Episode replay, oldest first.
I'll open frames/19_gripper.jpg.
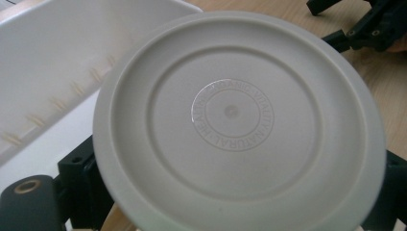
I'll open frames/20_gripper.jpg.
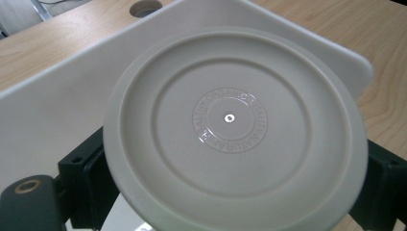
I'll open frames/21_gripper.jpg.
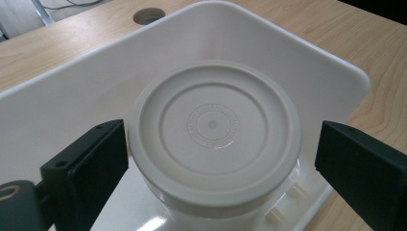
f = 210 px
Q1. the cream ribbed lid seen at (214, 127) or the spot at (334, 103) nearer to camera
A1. the cream ribbed lid seen at (214, 127)

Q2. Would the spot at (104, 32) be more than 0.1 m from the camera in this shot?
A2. yes

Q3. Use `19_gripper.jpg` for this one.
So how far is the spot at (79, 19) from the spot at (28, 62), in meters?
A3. 0.059 m

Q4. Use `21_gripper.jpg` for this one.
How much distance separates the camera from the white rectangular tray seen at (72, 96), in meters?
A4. 0.128 m

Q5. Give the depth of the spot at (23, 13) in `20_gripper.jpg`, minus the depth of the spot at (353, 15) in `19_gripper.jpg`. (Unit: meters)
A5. 1.132 m

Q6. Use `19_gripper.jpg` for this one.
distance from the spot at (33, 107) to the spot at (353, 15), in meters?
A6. 0.405 m

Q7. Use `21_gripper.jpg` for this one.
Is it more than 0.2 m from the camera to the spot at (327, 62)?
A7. no

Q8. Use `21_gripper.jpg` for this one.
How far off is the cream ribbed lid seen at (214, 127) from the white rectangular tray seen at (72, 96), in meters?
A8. 0.093 m

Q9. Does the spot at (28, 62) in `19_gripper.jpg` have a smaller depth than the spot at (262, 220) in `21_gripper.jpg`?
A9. no

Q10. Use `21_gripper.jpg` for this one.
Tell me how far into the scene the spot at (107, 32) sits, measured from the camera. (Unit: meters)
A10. 0.298 m

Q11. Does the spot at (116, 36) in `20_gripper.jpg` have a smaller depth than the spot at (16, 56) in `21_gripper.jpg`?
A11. yes

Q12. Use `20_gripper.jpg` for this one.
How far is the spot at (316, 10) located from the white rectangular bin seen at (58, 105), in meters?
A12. 0.326 m

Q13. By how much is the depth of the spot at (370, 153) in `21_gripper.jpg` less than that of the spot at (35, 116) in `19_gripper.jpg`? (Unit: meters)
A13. 0.136 m

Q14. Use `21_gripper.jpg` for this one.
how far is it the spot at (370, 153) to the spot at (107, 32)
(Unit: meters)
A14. 0.328 m

